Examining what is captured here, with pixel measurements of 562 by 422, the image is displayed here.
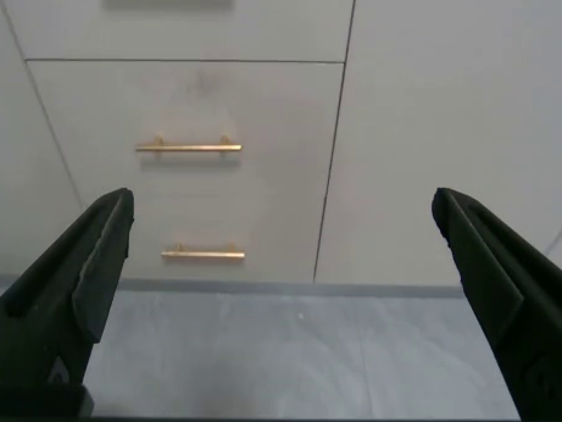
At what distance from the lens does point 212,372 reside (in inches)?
30.49

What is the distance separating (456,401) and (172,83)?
0.747m

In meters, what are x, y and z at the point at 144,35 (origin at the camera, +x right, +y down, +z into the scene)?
(-0.173, -0.222, 0.490)

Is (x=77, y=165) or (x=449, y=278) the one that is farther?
(x=449, y=278)

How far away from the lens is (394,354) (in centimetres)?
81.5

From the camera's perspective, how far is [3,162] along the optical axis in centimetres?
62.2

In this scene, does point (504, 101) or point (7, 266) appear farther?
point (7, 266)

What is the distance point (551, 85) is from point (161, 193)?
614 mm

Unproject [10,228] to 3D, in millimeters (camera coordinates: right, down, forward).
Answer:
(-528, 35, 741)

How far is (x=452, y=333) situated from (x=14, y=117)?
90.0 cm

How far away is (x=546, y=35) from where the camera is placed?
1.716ft

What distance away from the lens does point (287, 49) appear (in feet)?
1.694

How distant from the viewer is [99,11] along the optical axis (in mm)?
466

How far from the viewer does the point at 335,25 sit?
49.7 cm

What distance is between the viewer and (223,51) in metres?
0.512

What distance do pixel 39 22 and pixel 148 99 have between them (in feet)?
0.515

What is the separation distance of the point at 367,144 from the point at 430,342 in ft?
1.510

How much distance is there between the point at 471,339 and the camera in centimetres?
84.7

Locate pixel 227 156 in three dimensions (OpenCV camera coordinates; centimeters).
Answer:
(-8.6, -8.7, 63.3)

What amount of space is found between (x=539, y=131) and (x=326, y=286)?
0.502 meters

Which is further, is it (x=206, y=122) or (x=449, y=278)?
(x=449, y=278)
